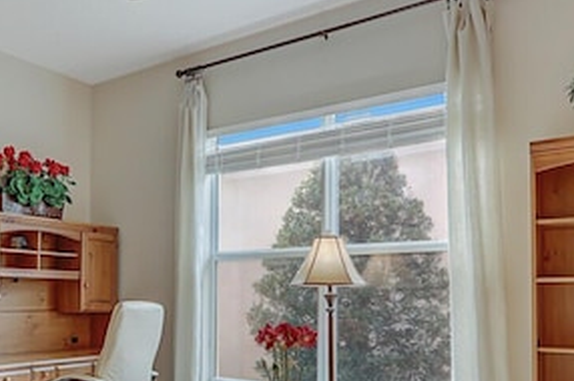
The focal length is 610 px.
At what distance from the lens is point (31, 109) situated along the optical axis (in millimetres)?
4711

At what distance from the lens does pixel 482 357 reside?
3.45 m

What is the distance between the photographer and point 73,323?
481 centimetres

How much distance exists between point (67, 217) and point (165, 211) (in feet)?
2.96

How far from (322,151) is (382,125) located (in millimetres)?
417

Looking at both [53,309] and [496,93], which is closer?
[496,93]

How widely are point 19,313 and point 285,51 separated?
2.74 metres

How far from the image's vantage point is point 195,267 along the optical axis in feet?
14.5

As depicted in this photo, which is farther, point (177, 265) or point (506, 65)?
point (177, 265)

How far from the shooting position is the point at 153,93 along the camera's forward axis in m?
5.01

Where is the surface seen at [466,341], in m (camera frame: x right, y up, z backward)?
(0.94, -0.83, -3.51)

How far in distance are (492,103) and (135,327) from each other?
2.40 m

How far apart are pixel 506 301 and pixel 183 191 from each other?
223 centimetres

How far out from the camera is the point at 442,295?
382 cm

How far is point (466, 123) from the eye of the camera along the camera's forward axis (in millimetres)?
3710

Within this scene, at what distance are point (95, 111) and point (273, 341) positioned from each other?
2.78 m

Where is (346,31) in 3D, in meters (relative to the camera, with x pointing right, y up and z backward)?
(0.34, 1.00, -4.26)

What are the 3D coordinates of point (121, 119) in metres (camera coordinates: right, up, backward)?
(-1.41, 0.61, -5.15)

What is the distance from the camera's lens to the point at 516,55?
12.4 ft

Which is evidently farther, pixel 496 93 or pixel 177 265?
pixel 177 265

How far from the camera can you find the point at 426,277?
12.8ft
